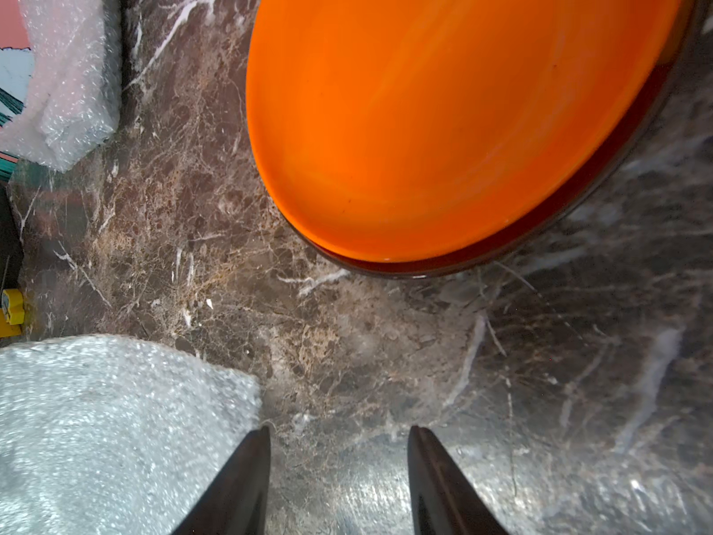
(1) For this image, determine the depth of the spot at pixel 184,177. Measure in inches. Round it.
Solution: 9in
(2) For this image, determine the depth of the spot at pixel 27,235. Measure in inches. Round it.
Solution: 16in
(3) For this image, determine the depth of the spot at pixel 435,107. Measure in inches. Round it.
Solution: 5in
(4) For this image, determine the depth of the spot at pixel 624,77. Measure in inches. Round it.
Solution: 3in
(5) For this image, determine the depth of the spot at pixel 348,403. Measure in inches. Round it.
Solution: 6in
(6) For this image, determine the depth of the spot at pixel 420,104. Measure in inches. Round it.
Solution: 5in
